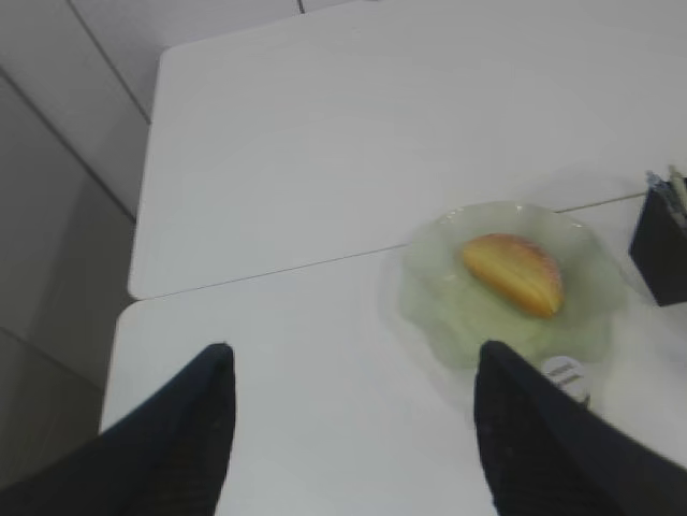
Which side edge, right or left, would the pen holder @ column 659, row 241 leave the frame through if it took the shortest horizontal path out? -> Right
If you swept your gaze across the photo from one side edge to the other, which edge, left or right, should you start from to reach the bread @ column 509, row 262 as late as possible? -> Left
